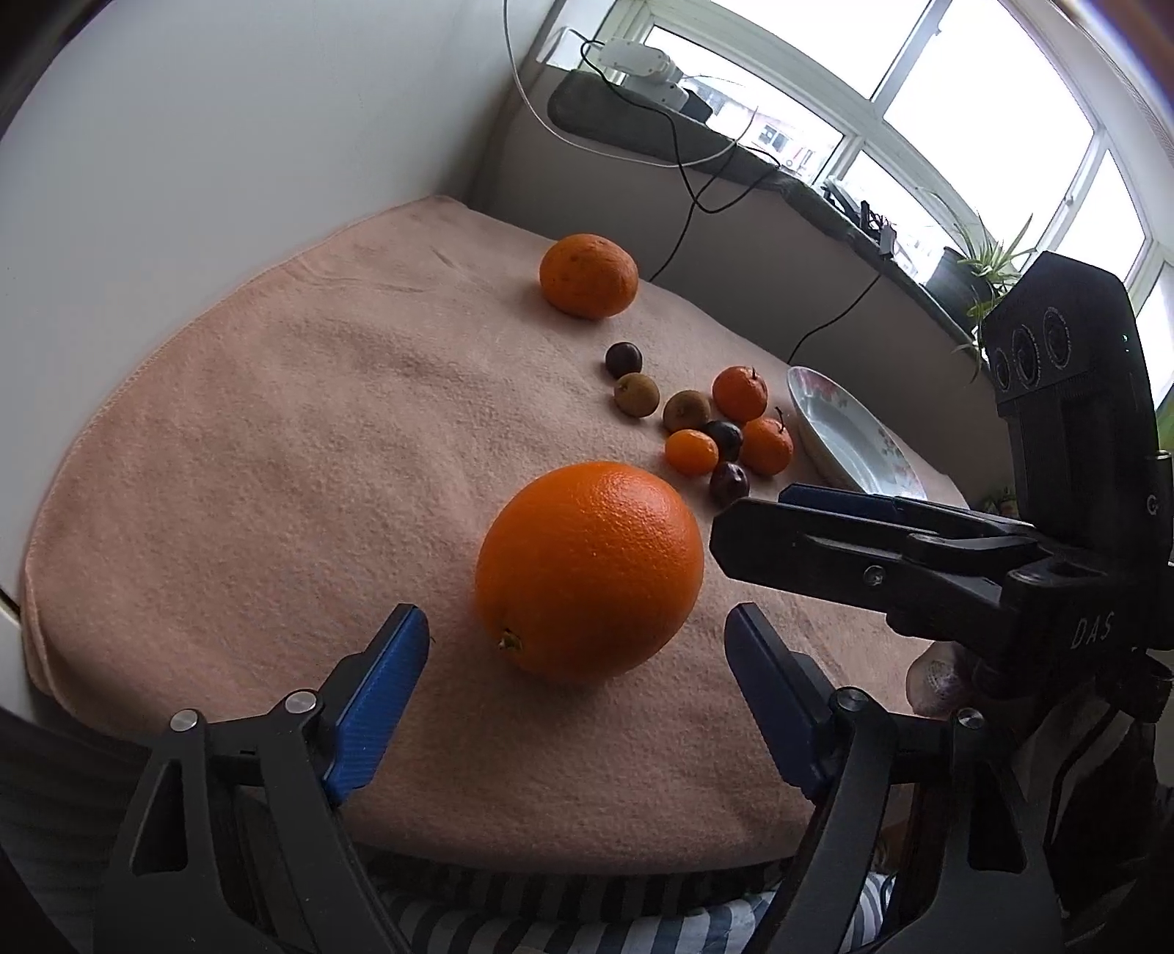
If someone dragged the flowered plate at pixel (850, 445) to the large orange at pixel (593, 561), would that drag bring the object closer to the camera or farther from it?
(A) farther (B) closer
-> (B)
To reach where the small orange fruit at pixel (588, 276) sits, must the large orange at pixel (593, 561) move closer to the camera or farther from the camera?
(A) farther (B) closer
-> (A)
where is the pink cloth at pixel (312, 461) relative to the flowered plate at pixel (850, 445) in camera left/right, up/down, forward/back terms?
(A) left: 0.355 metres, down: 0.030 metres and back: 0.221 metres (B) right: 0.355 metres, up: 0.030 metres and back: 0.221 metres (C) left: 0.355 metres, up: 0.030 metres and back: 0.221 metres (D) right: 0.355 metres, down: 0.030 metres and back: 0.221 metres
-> (A)
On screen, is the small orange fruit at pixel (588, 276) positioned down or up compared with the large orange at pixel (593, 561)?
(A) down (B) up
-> (B)
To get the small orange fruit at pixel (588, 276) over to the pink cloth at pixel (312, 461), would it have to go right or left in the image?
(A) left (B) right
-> (A)
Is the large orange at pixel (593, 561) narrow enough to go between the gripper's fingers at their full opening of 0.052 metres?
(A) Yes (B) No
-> (B)
